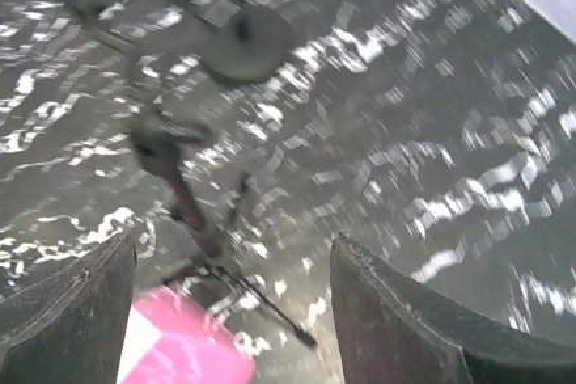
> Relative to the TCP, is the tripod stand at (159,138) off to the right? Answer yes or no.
No.
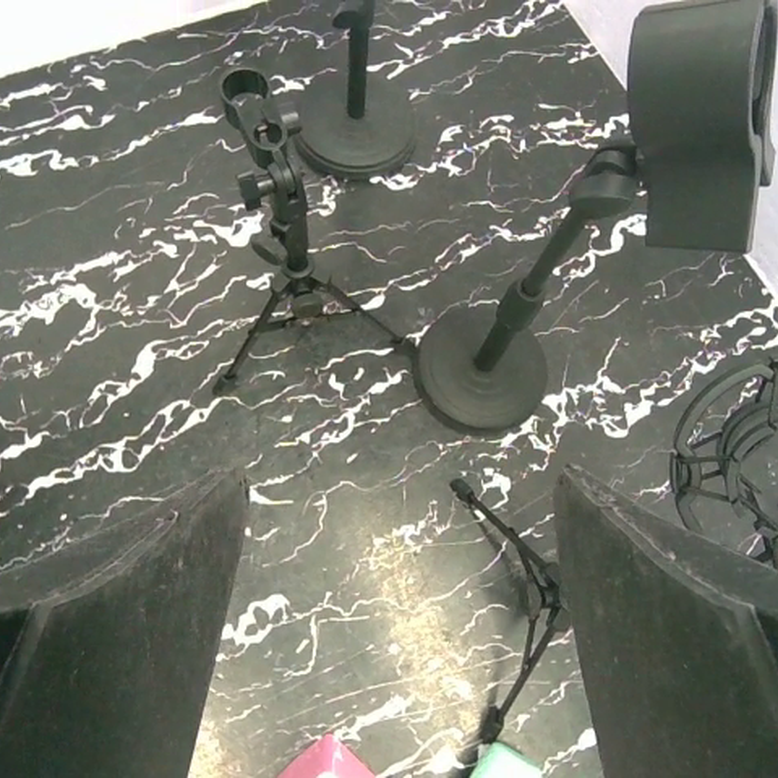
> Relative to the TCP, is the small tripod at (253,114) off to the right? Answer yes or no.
No.
